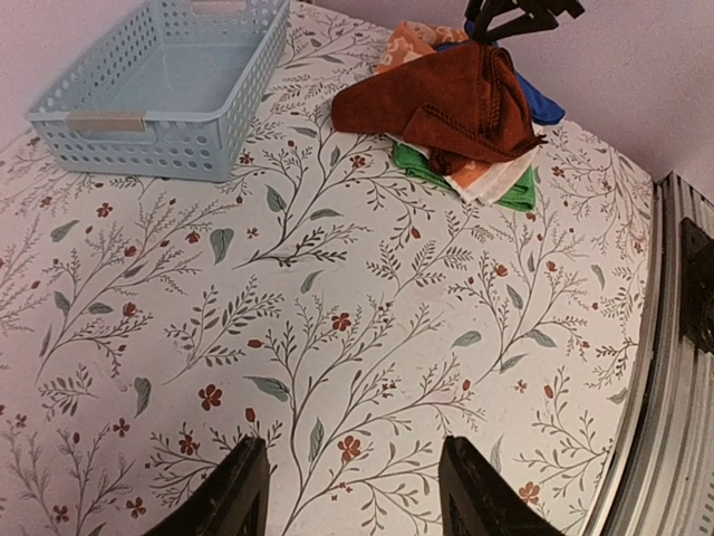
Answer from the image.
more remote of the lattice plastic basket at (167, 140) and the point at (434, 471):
lattice plastic basket at (167, 140)
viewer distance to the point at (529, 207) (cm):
34.4
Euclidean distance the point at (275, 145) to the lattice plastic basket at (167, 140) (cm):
11.1
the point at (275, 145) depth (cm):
35.4
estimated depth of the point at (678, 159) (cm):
42.9
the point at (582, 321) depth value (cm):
28.9
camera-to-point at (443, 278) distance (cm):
29.5
